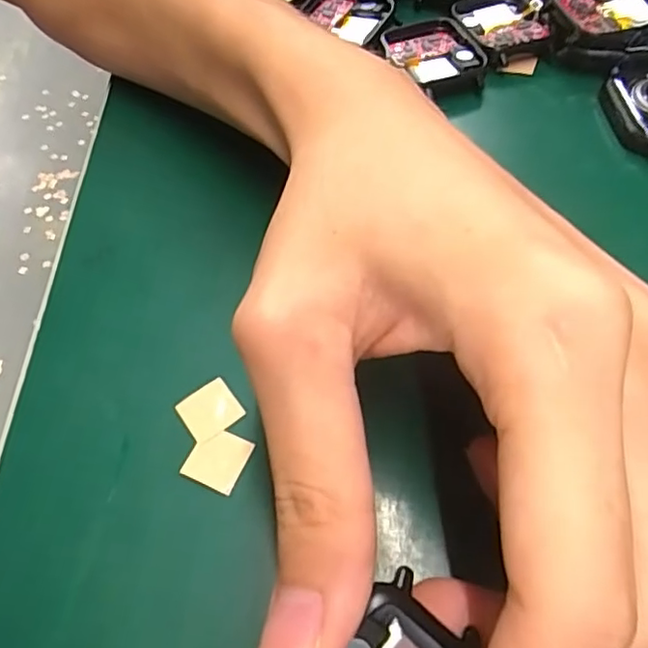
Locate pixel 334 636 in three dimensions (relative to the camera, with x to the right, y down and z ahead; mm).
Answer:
(2, 53, 107)

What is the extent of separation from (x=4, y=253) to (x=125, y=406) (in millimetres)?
1176

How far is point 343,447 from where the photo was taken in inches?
4.64

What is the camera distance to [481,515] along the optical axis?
151 mm

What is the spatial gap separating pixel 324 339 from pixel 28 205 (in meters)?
1.323

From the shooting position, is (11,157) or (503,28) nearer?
(503,28)

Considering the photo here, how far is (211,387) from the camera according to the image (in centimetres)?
17.5

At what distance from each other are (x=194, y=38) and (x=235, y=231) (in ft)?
0.218

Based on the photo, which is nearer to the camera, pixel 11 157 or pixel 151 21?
pixel 151 21

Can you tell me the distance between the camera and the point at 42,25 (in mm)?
275

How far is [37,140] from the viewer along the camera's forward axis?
137.1 cm

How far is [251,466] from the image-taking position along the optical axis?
0.536ft

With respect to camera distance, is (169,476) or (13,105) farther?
(13,105)

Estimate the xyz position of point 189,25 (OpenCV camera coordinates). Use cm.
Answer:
(-4.5, -10.0, 19.0)

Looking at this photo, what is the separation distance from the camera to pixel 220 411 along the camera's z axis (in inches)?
6.75

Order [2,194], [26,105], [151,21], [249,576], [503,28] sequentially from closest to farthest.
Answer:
[249,576] → [151,21] → [503,28] → [2,194] → [26,105]

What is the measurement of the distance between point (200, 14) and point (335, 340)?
131 mm

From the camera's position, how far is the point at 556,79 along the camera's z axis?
0.249 m

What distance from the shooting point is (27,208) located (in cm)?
123.8

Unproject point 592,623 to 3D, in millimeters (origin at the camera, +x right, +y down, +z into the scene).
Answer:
(40, 44, 94)

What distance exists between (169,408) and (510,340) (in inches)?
4.20

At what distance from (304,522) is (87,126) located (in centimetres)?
147.9

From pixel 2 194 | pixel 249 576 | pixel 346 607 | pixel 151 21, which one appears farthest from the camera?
pixel 2 194
